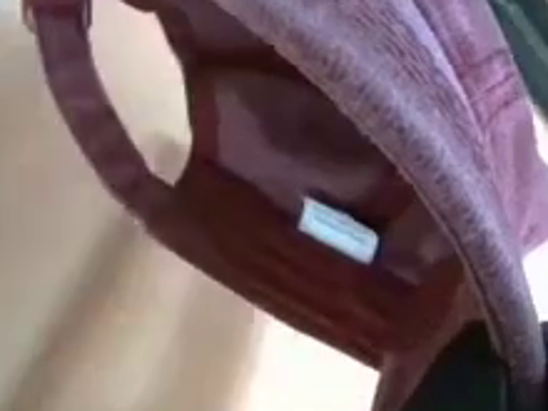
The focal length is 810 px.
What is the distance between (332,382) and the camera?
15.07 inches

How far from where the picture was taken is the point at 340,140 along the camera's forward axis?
0.128m

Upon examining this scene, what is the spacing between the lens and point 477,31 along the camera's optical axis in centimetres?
11.1

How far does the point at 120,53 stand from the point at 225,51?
22.3cm

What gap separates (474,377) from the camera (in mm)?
84

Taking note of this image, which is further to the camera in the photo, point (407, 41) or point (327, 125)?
point (327, 125)

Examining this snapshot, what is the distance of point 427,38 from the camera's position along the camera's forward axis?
99 millimetres

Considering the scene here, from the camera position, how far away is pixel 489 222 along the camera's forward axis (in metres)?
0.087

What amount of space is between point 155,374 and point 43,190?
8.0cm

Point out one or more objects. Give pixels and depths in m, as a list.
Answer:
- white label (337, 227): 0.137 m

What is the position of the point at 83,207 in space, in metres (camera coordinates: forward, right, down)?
(0.322, -0.068, 0.001)

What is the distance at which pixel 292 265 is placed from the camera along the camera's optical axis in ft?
0.462

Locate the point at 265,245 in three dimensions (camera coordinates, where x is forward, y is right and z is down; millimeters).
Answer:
(142, -1, 7)

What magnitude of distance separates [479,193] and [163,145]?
267mm

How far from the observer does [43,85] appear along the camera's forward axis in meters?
0.323

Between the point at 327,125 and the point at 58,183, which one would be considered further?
the point at 58,183

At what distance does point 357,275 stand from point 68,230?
20.0 centimetres

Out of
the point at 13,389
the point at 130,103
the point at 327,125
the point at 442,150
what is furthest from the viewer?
the point at 130,103
